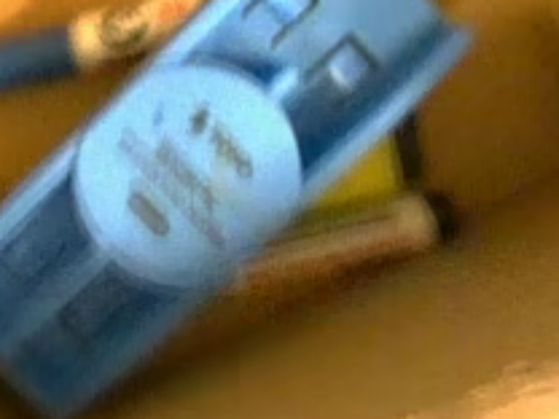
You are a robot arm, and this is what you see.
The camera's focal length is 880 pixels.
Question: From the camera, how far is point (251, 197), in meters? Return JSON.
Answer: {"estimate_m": 0.22}

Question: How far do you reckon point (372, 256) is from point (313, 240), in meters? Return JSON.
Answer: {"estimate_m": 0.02}

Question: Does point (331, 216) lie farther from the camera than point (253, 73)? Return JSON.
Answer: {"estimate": true}

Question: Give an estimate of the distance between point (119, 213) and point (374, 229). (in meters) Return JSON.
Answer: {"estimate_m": 0.08}

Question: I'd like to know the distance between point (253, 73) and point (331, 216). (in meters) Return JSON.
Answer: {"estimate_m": 0.06}

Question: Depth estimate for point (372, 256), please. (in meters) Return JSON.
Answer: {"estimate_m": 0.26}

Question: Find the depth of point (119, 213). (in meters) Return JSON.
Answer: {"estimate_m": 0.22}

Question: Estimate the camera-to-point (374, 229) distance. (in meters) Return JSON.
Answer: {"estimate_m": 0.26}

